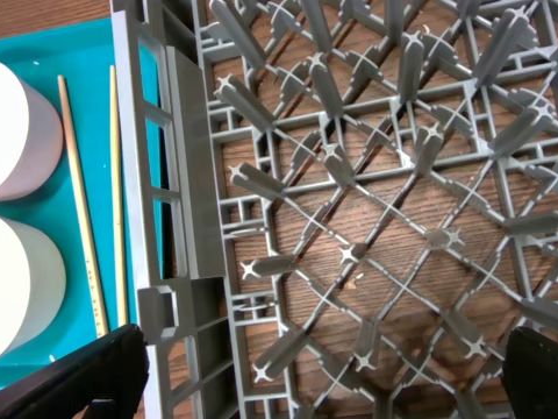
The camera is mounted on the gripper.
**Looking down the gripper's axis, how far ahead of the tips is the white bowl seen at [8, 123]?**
21.3 cm

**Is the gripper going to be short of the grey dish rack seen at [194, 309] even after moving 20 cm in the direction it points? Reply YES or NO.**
NO

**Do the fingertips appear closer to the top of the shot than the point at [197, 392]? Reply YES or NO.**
YES

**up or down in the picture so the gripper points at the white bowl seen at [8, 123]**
up

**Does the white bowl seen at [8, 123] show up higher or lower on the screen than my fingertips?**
higher

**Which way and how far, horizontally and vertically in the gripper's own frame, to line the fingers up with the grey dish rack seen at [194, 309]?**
8.3 cm to the left, then 8.6 cm down

